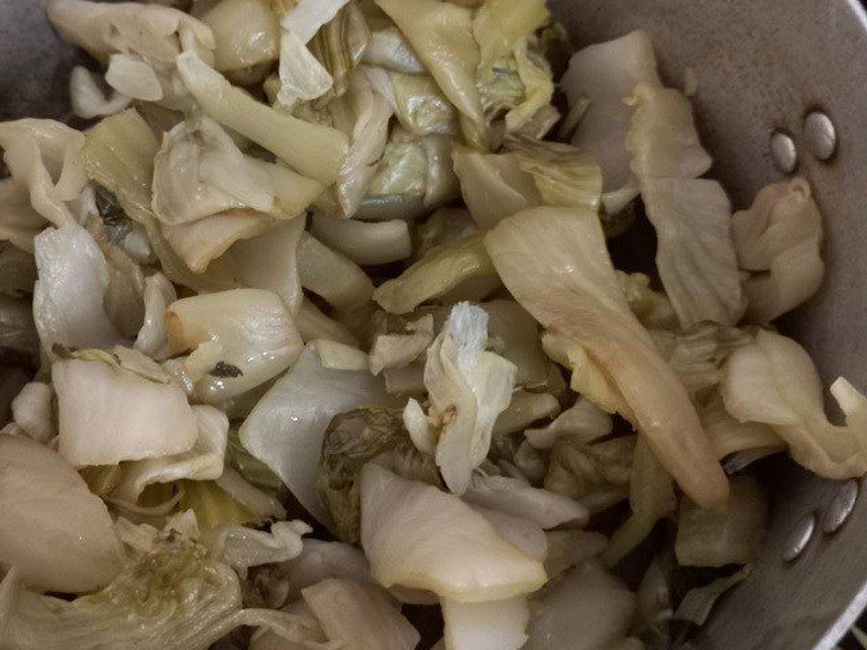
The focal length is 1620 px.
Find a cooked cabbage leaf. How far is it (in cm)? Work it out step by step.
Pixel: (605, 334)
Edges: (519, 212), (721, 502)
Apparent span = √((721 − 519)² + (502 − 212)²) = 353 px
Actual span ≈ 8.7 cm
Depth = focal length × actual span / apparent span = 1620 × 8.7 / 353 = 39.9 cm
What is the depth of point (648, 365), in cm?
39.2
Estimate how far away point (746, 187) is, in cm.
45.1
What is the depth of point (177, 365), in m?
0.397
